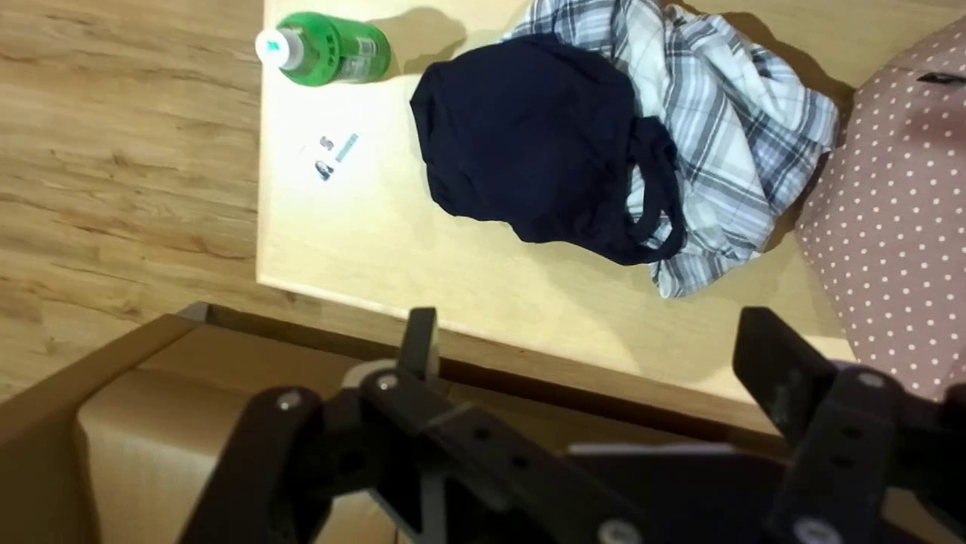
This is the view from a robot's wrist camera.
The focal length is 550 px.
What's the actual width across the navy garment near column 528, row 144, in millimeters? Digits only.
Answer:
276
Could you work out the distance between the green bottle near column 336, row 50 and the checked garment near column 714, row 144, in millimeters? Digits only.
Answer:
367
